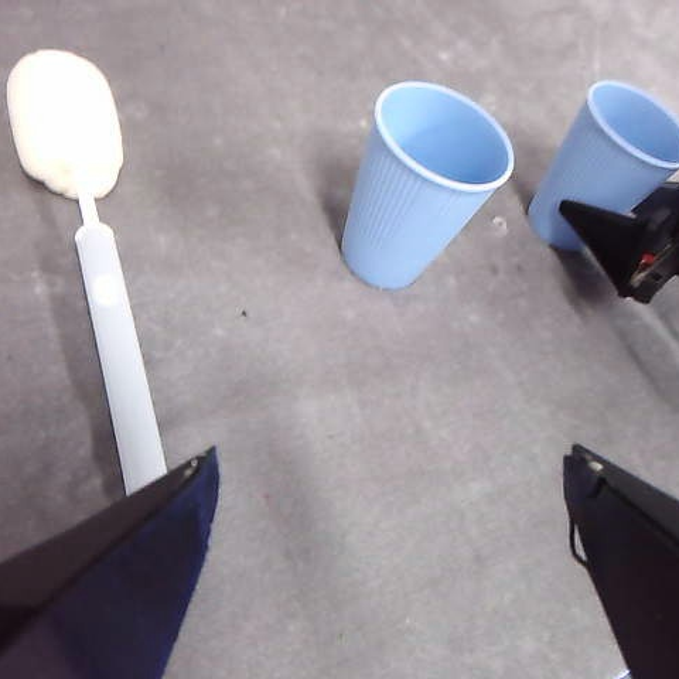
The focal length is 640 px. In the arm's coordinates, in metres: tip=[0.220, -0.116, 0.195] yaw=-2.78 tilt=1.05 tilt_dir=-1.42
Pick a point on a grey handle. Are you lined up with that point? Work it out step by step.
Grey handle: pixel (120, 361)
Where the gripper would land if it went straight down: (241, 659)
Gap right in the picture ≈ -0.077 m
Gap up in the picture ≈ 0.119 m
Picture right, in the arm's axes = (cos(yaw), sin(yaw)) = (cos(-2.78), sin(-2.78)) = (-0.935, -0.354)
Picture up, in the arm's axes = (-sin(yaw), cos(yaw)) = (0.354, -0.935)
Move = gap right × picture right + gap up × picture up = -0.077 × (-0.935, -0.354) + 0.119 × (0.354, -0.935) = (0.114, -0.084) m
New position = tip + move = (0.220, -0.116) + (0.114, -0.084) = (0.334, -0.200) m
Distance to move = √(0.114² + (-0.084)²) = 0.142 m
Lined up (within 0.02 m)? 0.142 ≥ 0.02, so no
